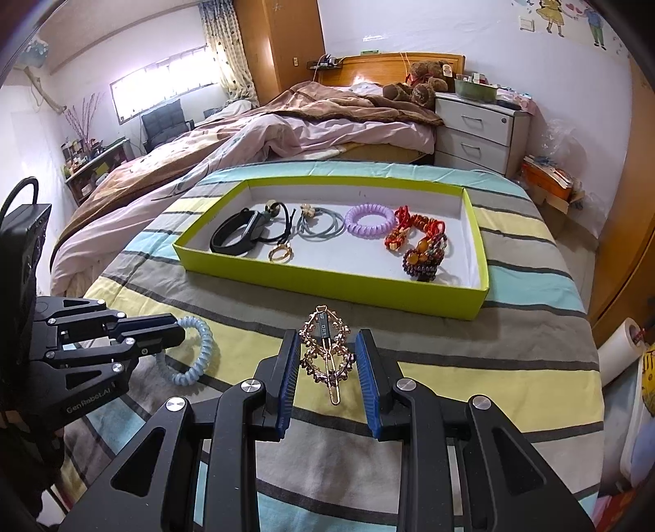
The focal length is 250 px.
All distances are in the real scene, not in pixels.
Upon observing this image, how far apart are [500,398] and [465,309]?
0.220 feet

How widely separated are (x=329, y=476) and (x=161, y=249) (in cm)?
31.5

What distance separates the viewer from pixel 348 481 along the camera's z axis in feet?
0.329

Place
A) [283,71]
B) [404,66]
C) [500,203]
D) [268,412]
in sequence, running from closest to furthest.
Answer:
[268,412]
[500,203]
[404,66]
[283,71]

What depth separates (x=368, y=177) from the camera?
10.53 inches

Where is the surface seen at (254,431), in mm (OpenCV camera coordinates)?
(-22, 48, 64)

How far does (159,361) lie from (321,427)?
5.10 inches

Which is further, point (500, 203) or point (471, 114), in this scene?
point (471, 114)

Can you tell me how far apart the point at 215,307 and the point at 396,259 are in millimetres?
162

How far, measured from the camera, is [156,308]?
0.681 feet

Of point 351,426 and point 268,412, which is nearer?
point 268,412

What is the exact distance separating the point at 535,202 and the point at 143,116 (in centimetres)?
328.6

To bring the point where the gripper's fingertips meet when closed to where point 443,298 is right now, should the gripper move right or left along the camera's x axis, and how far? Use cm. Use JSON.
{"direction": "right", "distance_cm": 7.6}

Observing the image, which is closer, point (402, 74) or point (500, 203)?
point (500, 203)

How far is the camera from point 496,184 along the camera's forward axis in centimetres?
29.5

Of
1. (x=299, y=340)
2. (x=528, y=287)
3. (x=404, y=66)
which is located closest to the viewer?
(x=299, y=340)

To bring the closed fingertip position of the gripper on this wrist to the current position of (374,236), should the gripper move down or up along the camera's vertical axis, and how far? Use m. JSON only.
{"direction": "up", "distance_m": 0.073}

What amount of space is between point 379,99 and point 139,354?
1402 millimetres

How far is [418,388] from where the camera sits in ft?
0.242

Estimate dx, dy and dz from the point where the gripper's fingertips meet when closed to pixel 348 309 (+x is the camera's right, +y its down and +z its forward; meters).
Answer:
(0.016, -0.011, 0.054)

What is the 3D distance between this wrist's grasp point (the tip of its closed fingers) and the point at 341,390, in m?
0.037

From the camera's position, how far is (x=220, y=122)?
1.614 metres

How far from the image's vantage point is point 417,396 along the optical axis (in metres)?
0.070

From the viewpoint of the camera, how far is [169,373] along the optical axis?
15.2 cm

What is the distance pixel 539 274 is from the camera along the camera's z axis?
0.174m

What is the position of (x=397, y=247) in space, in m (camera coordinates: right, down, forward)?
(0.064, -0.024, 0.217)

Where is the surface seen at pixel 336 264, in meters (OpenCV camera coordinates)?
(0.009, -0.009, 0.217)
